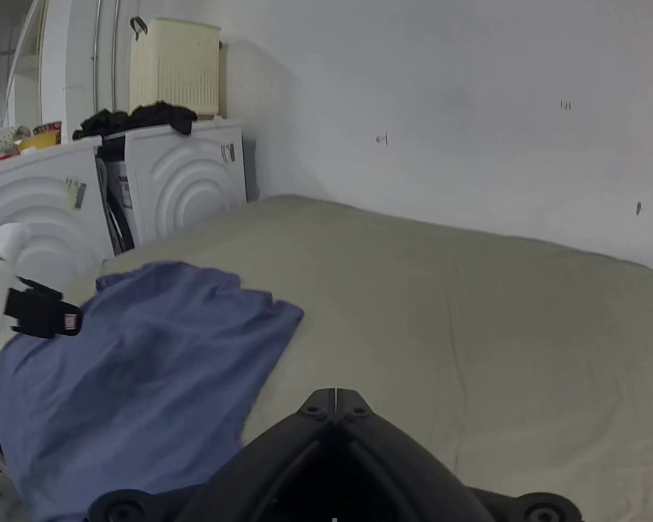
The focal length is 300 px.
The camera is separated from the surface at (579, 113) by 67.5 cm.
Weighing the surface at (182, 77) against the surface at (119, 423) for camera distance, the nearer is the surface at (119, 423).
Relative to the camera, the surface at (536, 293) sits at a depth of 52.8 cm.
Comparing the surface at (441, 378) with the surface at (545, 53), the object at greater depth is the surface at (545, 53).
